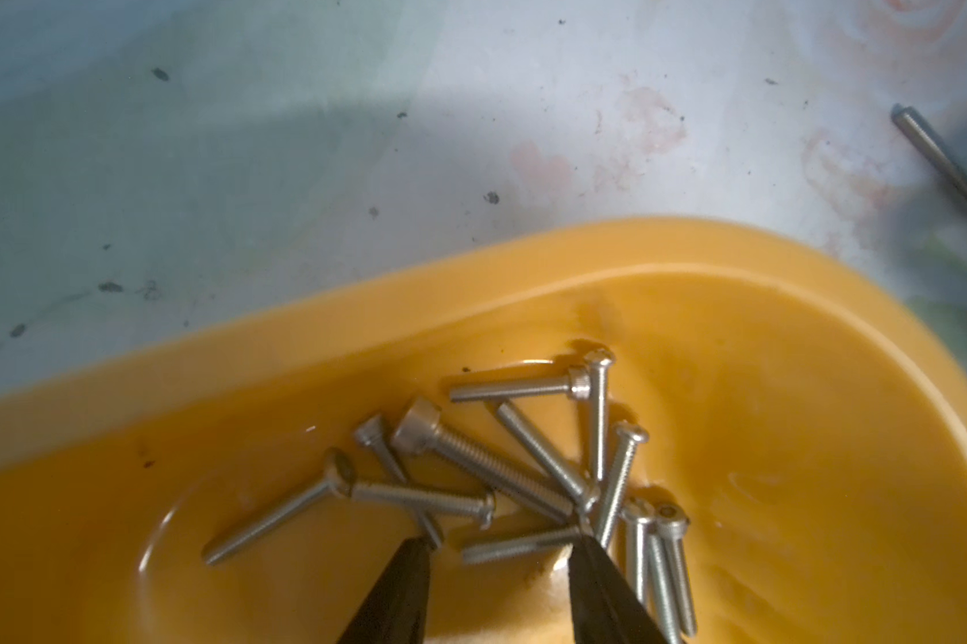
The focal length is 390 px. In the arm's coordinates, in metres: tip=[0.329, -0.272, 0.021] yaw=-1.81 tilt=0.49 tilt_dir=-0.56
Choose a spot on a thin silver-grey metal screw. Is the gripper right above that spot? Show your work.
Thin silver-grey metal screw: at (420, 434)
Spot straight below the gripper: (498, 538)
Offset right in the picture ≈ -0.019 m
Offset up in the picture ≈ 0.026 m
Picture right, in the arm's axes = (cos(yaw), sin(yaw)) = (cos(-1.81), sin(-1.81)) = (-0.237, -0.972)
Picture up, in the arm's axes = (-sin(yaw), cos(yaw)) = (0.972, -0.237)
Move = offset right × picture right + offset up × picture up = -0.019 × (-0.237, -0.972) + 0.026 × (0.972, -0.237) = (0.030, 0.012) m
New position = tip + move = (0.329, -0.272) + (0.030, 0.012) = (0.359, -0.260) m
Distance to move = √(0.030² + 0.012²) = 0.032 m
Lined up (within 0.02 m)? 0.032 ≥ 0.02, so no
